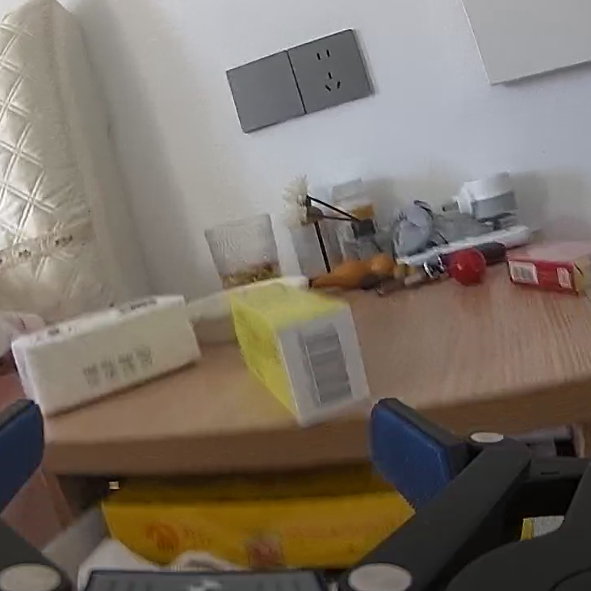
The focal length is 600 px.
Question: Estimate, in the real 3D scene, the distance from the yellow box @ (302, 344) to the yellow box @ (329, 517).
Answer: ~119 mm.

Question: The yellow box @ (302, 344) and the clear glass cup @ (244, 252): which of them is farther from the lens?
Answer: The clear glass cup.

